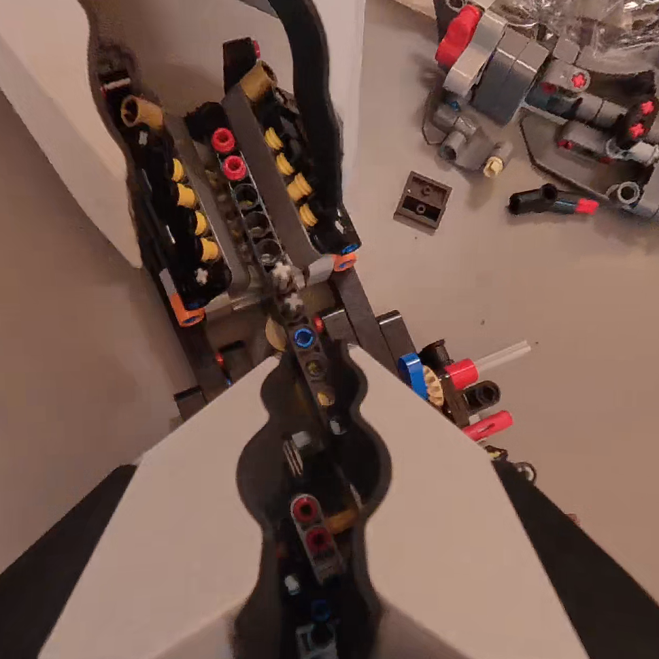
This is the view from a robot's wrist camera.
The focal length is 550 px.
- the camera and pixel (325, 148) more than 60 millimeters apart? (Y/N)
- Y
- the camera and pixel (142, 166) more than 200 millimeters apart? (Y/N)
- N
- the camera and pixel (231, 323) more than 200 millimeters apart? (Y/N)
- N
